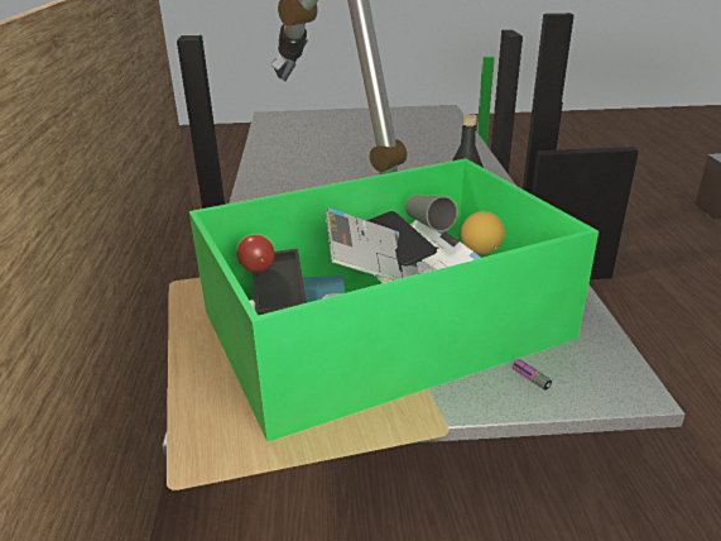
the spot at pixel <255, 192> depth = 71.1 inches
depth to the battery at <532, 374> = 41.7 inches
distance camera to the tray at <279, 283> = 45.3 inches
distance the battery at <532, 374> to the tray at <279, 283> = 18.4 inches
